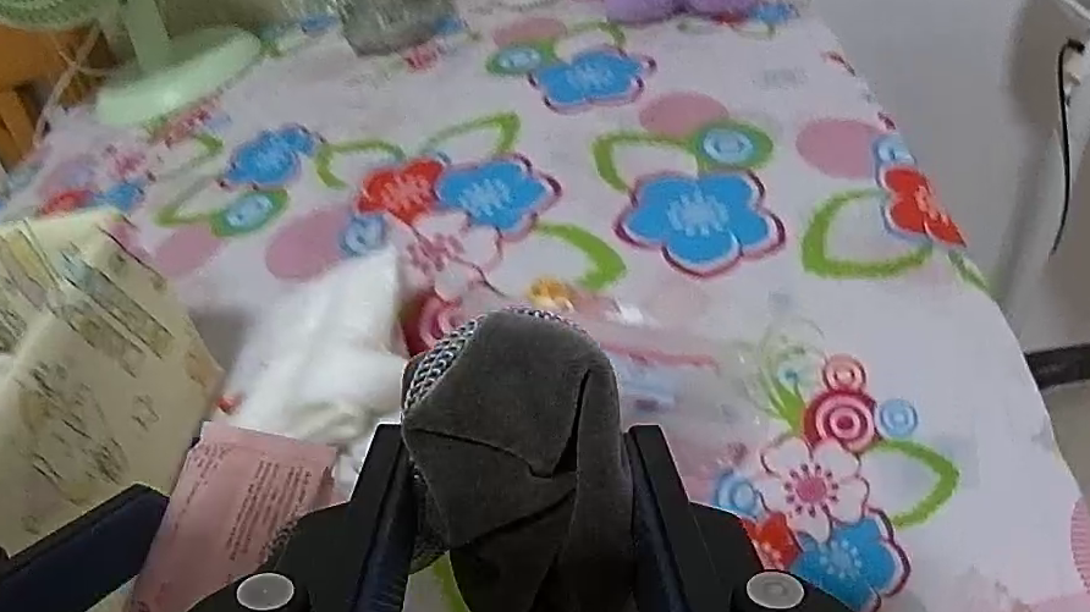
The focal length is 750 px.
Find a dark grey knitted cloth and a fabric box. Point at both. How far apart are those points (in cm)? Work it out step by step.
Dark grey knitted cloth: at (511, 404), depth ~ 9.9 cm
Fabric box: at (104, 400), depth ~ 23.6 cm
Gap across the image ~ 14.9 cm
Depth gap = 23.6 - 9.9 = 13.7 cm
Distance = sqrt(gap across the image**2 + depth gap**2) = sqrt(14.9**2 + 13.7**2) = 20.2 cm
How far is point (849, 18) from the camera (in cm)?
68.0
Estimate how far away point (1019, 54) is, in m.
0.673
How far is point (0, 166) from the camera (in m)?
0.860
